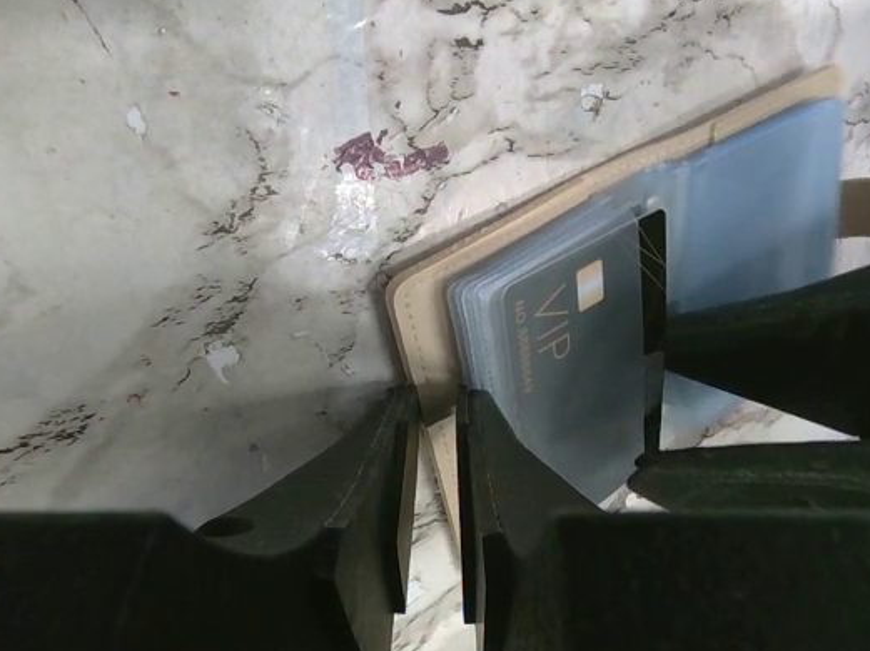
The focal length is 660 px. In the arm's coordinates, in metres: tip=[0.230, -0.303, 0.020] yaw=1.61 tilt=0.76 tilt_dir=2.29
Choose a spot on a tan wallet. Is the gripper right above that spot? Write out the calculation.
Tan wallet: at (414, 324)
Spot straight below the gripper: (431, 400)
Error right in the image ~ -0.003 m
Error up in the image ~ 0.020 m
Image right, in the arm's axes = (cos(yaw), sin(yaw)) = (cos(1.61), sin(1.61)) = (-0.039, 0.999)
Image up, in the arm's axes = (-sin(yaw), cos(yaw)) = (-0.999, -0.039)
Move = error right * image right + error up * image up = -0.003 * (-0.039, 0.999) + 0.020 * (-0.999, -0.039) = (-0.020, -0.004) m
New position = tip + move = (0.230, -0.303) + (-0.020, -0.004) = (0.210, -0.307) m
Length of the move = sqrt((-0.020)**2 + (-0.004)**2) = 0.02040 m
Lined up (within 0.02 m)? 0.02040 >= 0.02, so no
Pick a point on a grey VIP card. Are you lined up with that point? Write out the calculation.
Grey VIP card: at (570, 364)
Spot straight below the gripper: (431, 400)
Error right in the image ~ 0.036 m
Error up in the image ~ 0.002 m
Image right, in the arm's axes = (cos(yaw), sin(yaw)) = (cos(1.61), sin(1.61)) = (-0.039, 0.999)
Image up, in the arm's axes = (-sin(yaw), cos(yaw)) = (-0.999, -0.039)
Move = error right * image right + error up * image up = 0.036 * (-0.039, 0.999) + 0.002 * (-0.999, -0.039) = (-0.003, 0.036) m
New position = tip + move = (0.230, -0.303) + (-0.003, 0.036) = (0.227, -0.267) m
Length of the move = sqrt((-0.003)**2 + 0.036**2) = 0.036 m
Lined up (within 0.02 m)? 0.036 >= 0.02, so no
